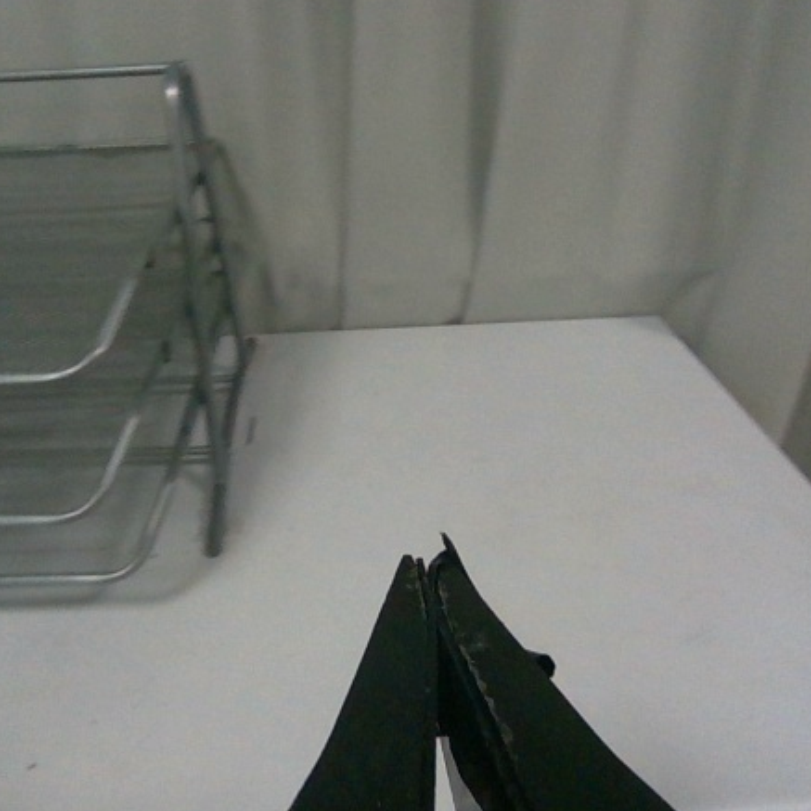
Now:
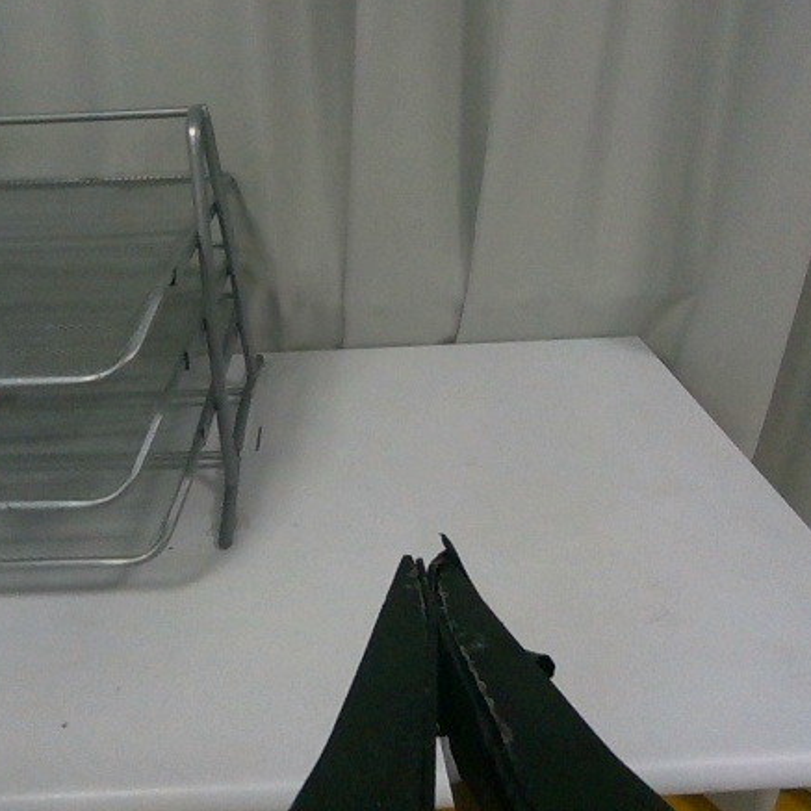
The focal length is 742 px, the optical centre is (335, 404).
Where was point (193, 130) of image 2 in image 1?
[173, 90]
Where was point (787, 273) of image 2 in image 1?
out of view
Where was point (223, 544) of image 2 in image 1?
[212, 551]
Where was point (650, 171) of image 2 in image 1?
[676, 137]
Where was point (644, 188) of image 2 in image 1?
[669, 155]
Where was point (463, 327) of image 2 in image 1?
[471, 306]
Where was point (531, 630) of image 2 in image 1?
[553, 650]
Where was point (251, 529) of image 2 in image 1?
[242, 534]
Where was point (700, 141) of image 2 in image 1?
[731, 104]
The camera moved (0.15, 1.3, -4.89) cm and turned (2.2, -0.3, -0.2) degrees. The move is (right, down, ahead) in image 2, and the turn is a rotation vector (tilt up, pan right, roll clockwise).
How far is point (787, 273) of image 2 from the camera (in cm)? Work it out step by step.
In image 1: out of view, so can't triangulate
Depth ~ 63.6 cm
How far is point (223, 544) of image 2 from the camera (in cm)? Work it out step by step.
In image 1: (212, 551)
Lens distortion: small
With the camera's turn undone = (212, 551) rotated by (-2.2, 0.3, 0.2) degrees = (214, 580)
Disparity in y = 580 - 544 = 36 px
Pixels from centre = 580 - 404 = 176 px
Depth = (focal length * move down - pixels from centre * move ahead) / disparity = (742 * 1.3 - 176 * (-4.89)) / 36 = (964.6 - (-860.64)) / 36 = 1825.24 / 36 = 50.7 cm
